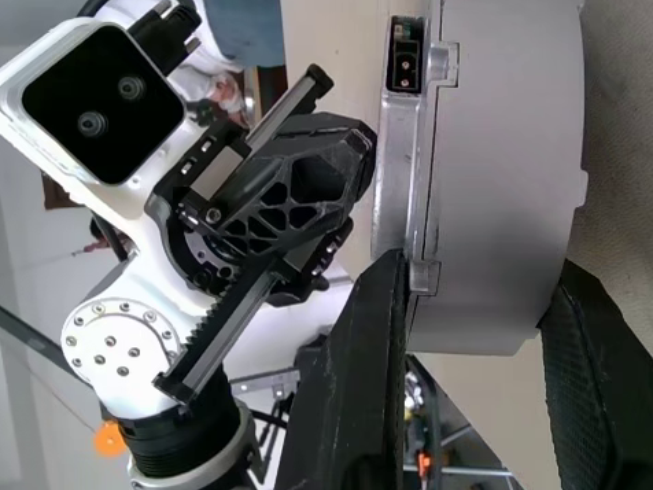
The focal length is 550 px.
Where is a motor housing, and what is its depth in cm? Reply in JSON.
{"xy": [500, 131], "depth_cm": 8.1}
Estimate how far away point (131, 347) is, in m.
0.238
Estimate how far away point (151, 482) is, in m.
0.264
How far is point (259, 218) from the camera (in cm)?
15.3
